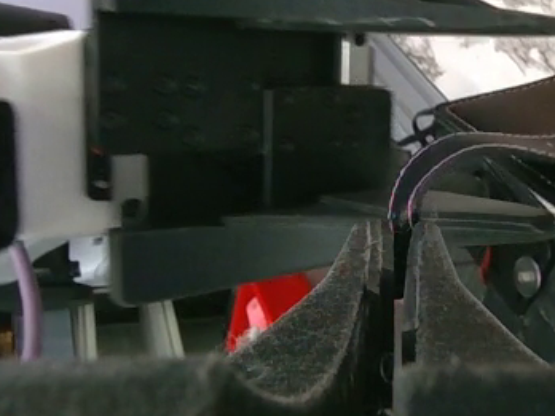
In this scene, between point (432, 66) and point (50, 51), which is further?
point (432, 66)

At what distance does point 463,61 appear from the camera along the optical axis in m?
0.591

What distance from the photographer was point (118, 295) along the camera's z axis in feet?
0.671

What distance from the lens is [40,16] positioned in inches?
11.02

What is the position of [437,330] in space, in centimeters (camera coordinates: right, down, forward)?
(2.0, 1.5, 8.6)

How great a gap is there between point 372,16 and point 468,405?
16.1 cm

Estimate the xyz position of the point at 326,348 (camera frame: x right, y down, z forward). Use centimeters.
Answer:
(0.6, 1.6, 8.3)

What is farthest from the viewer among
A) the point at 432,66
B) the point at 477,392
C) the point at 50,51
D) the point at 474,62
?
the point at 432,66

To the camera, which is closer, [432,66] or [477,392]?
[477,392]

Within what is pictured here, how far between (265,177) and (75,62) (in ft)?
0.210

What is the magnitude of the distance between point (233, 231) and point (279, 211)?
0.052ft

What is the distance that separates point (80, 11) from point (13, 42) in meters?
0.500

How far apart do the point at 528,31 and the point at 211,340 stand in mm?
2659

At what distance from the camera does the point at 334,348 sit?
0.270 feet

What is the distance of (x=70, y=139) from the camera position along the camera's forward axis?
0.212 m

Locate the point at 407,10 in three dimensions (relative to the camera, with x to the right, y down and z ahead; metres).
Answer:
(0.034, -0.052, 0.176)

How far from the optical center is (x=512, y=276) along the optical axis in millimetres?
516

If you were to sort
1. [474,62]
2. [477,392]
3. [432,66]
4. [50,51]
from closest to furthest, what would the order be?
1. [477,392]
2. [50,51]
3. [474,62]
4. [432,66]

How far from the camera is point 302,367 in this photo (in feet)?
0.252

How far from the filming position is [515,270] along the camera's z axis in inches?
20.08

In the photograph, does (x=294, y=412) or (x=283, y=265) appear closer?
(x=294, y=412)

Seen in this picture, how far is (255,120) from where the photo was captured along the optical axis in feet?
0.721

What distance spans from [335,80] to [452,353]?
16.5cm
